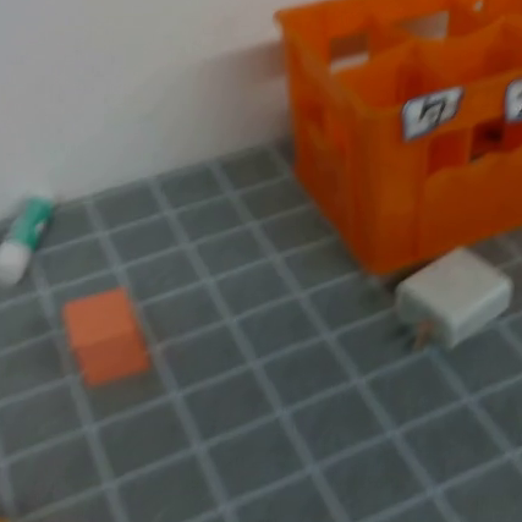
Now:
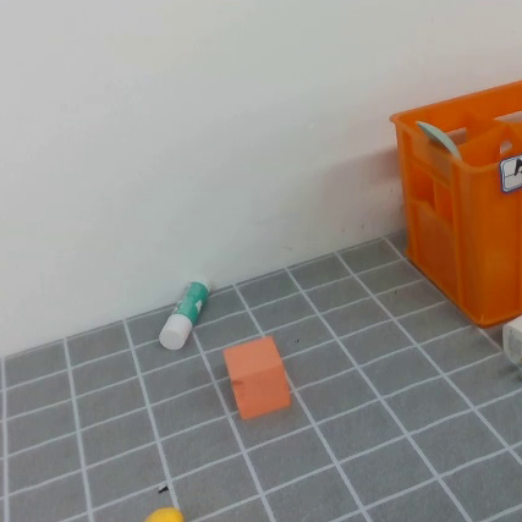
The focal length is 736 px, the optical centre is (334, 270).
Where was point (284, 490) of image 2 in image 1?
[135, 480]
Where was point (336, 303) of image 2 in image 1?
[209, 231]
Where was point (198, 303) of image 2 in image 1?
[39, 225]
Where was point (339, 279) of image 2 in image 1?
[213, 198]
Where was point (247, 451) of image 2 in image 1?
[94, 427]
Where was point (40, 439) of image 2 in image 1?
out of view
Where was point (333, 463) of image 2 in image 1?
[194, 447]
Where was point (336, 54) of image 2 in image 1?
out of view
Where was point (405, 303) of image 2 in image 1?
[288, 236]
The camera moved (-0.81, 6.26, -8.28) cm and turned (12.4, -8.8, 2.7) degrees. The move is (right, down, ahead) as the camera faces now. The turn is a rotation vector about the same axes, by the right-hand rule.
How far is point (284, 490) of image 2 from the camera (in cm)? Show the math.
Match in image 1: (135, 480)
Lens distortion: small
Corrected for the turn = (135, 480) rotated by (-12.4, 8.8, -2.7) degrees = (255, 665)
Shift in y = 665 - 490 = 175 px
Pixels from centre = 665 - 270 = 395 px
Depth = (focal length * move down - pixels from centre * move ahead) / shift = (736 * 6.26 - 395 * (-8.28)) / 175 = (4607.36 - (-3270.6)) / 175 = 7877.96 / 175 = 45.0 cm
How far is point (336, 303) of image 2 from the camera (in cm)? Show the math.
Match in image 1: (209, 231)
Lens distortion: small
Corrected for the turn = (209, 231) rotated by (-12.4, 8.8, -2.7) degrees = (325, 394)
Shift in y = 394 - 303 = 91 px
Pixels from centre = 394 - 270 = 124 px
Depth = (focal length * move down - pixels from centre * move ahead) / shift = (736 * 6.26 - 124 * (-8.28)) / 91 = (4607.36 - (-1026.72)) / 91 = 5634.08 / 91 = 61.9 cm
